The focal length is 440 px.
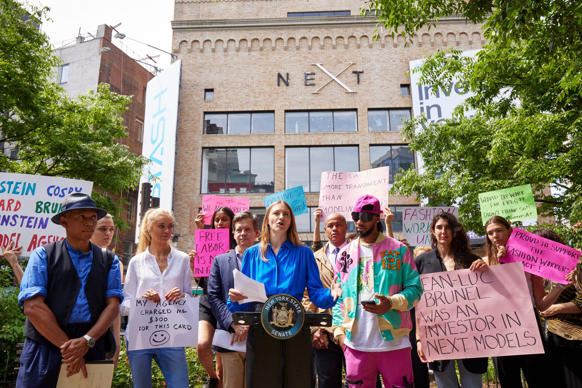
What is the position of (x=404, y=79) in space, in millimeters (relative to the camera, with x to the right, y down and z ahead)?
(6872, -6907, 26547)

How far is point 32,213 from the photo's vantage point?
19.5 ft

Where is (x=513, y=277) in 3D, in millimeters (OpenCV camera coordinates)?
(2097, 785, 4141)

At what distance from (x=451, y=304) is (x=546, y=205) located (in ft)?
29.9

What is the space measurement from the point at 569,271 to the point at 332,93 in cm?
2297

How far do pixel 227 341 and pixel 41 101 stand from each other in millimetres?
11987

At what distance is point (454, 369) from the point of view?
4371 millimetres

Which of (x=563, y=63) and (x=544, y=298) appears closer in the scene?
(x=544, y=298)

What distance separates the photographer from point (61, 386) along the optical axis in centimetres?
306

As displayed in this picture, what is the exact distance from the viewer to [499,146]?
9047mm

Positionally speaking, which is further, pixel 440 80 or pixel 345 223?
pixel 440 80

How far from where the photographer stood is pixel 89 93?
17438mm

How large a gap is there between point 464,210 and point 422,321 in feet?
29.6

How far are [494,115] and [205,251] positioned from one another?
9.09m

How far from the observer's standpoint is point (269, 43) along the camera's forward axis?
27.8 m

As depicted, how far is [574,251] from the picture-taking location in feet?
14.8

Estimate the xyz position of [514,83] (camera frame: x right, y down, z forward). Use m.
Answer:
(5.11, -2.54, 10.08)

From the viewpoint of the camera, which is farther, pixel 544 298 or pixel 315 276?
pixel 544 298

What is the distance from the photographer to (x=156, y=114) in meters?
27.6

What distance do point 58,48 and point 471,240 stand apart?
3325cm

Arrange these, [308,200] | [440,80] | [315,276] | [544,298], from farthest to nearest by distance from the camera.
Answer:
[308,200]
[440,80]
[544,298]
[315,276]

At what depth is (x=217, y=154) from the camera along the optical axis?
26.6 m

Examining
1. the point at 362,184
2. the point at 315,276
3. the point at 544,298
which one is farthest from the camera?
the point at 362,184
